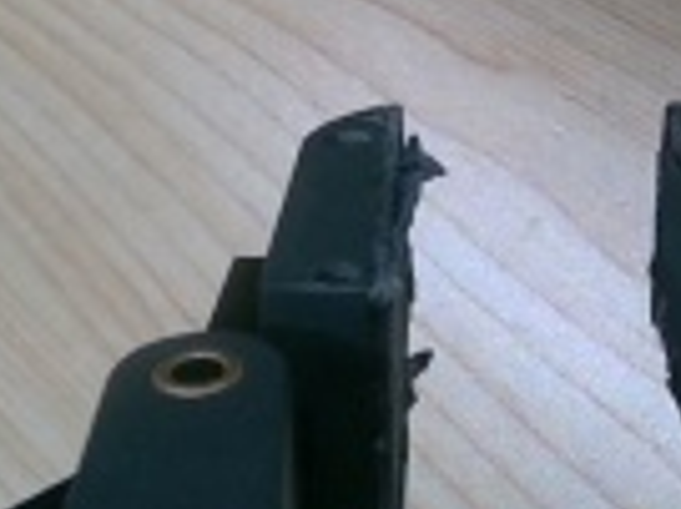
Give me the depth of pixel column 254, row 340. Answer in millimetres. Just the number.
77
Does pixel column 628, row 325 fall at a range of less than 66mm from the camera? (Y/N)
N.
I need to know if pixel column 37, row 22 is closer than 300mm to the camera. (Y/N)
Y.
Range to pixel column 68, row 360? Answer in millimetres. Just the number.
193
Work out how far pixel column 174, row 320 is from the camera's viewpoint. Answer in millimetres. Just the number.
190
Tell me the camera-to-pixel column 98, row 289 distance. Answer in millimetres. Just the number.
198
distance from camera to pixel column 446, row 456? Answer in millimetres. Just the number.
164
